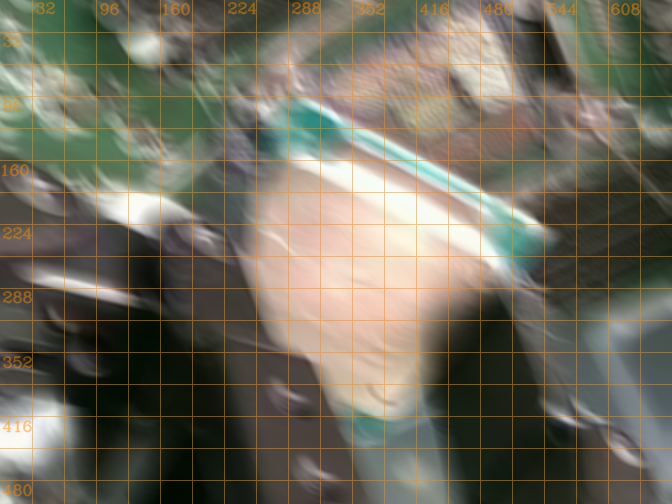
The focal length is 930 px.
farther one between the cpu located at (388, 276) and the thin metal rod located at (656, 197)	the thin metal rod
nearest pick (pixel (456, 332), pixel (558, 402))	pixel (558, 402)
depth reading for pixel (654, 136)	28 cm
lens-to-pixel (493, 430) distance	13 cm
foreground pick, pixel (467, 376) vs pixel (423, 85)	pixel (467, 376)
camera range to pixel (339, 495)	8 cm
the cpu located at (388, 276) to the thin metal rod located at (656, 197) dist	16 cm
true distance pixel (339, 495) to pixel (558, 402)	5 cm
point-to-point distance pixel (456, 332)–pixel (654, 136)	16 cm
